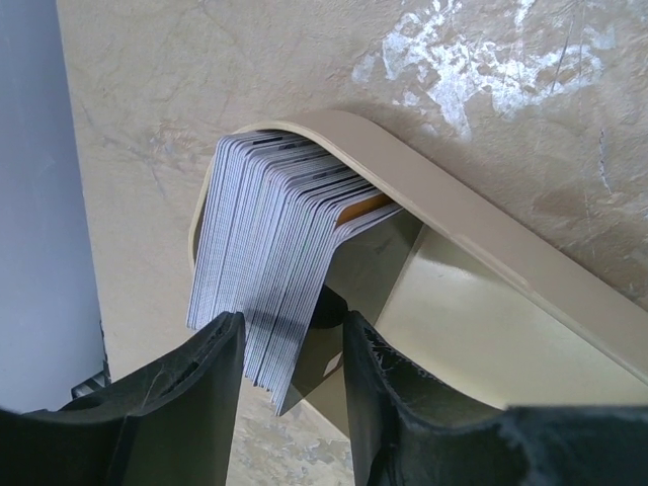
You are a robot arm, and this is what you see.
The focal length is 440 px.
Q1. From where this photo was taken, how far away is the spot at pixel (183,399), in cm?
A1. around 7.5 centimeters

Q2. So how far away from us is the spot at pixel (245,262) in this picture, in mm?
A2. around 140 millimeters

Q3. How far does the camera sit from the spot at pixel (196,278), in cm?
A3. around 15.7 centimeters

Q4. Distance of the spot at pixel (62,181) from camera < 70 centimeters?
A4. yep

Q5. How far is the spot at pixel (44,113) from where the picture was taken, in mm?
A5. around 301 millimeters

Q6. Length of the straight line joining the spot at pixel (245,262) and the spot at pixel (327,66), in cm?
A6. around 8.2 centimeters

